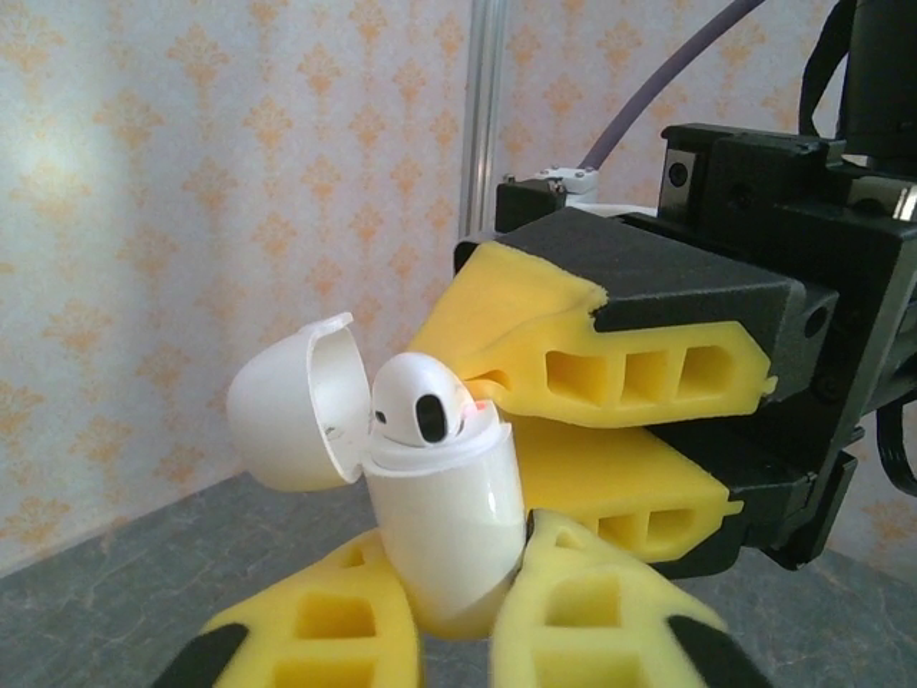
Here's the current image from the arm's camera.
[request] Checking: how far is the lid at (297, 402) from the white earbud at (421, 402)?
[reply] 1.5 centimetres
[request] Looking at the white earbud, how wide is it?
[reply] 1.2 centimetres
